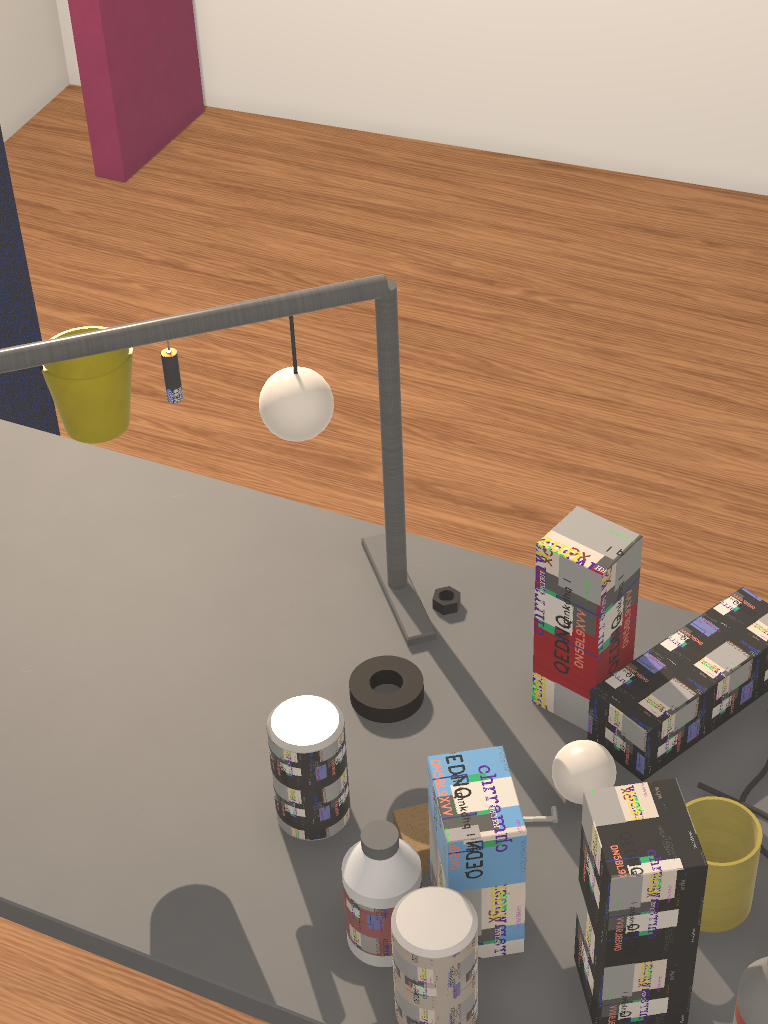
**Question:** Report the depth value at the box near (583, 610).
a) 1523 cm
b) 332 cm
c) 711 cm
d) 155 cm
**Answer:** d

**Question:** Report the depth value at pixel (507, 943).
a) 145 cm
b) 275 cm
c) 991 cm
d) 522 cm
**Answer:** a

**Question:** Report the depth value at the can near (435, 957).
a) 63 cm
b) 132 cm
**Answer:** b

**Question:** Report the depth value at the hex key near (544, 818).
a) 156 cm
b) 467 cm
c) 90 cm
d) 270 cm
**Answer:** a

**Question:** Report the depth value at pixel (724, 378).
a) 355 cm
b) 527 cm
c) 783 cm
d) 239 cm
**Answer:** a

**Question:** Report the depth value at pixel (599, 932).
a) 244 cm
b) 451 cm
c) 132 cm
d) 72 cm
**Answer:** c

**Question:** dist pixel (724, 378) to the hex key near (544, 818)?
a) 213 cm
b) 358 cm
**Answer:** a

